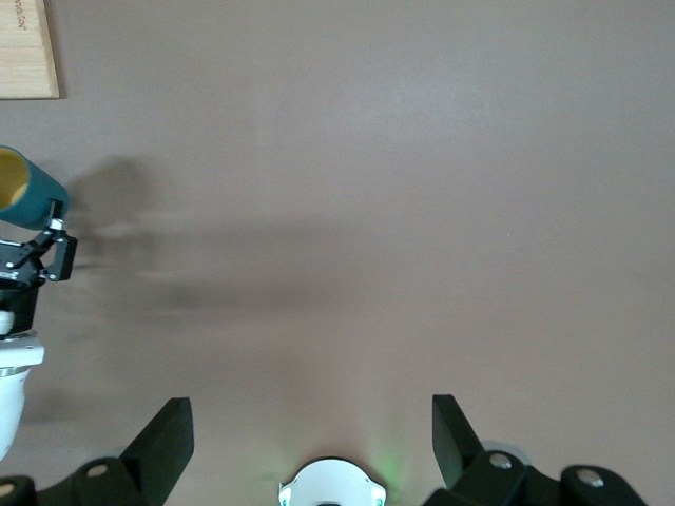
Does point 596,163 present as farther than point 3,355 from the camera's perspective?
Yes

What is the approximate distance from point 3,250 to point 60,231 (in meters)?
0.061

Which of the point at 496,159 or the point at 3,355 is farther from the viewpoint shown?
the point at 496,159

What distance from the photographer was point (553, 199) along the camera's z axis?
0.594 metres

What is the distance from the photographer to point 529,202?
596 mm

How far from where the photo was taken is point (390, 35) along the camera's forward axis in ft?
1.801

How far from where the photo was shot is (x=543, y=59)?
550 mm

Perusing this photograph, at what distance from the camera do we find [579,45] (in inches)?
21.43

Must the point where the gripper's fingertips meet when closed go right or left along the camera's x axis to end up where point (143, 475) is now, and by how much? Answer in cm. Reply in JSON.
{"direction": "left", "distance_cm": 4.5}

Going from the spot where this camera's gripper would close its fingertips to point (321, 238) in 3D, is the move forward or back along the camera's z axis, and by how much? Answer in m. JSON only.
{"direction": "forward", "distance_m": 0.453}

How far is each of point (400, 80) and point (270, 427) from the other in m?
0.591

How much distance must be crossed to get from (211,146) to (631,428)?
815 millimetres

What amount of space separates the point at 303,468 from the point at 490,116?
2.162ft

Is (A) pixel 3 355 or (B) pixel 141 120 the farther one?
(B) pixel 141 120

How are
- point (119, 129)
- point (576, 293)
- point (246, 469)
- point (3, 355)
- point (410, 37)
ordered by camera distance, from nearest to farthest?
point (3, 355) < point (410, 37) < point (119, 129) < point (576, 293) < point (246, 469)

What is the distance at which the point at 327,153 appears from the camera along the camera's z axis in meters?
0.587

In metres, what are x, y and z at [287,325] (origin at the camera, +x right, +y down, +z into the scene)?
(-0.084, 0.113, 0.652)

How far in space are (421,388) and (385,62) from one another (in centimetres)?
50.3

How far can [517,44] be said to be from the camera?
54.6 cm

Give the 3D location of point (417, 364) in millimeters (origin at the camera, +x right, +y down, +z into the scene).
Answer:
(125, 178, 662)

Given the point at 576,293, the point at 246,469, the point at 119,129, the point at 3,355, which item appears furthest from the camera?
the point at 246,469

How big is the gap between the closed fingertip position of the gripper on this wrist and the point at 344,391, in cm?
54.1

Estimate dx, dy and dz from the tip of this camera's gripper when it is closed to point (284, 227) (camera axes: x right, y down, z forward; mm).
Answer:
(-73, -101, 450)

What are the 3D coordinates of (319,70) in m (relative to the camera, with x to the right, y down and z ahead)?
(-0.029, -0.255, 0.562)

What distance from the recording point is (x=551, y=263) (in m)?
0.616

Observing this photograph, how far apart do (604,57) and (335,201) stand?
1.360 feet

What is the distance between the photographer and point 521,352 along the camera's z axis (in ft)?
2.139
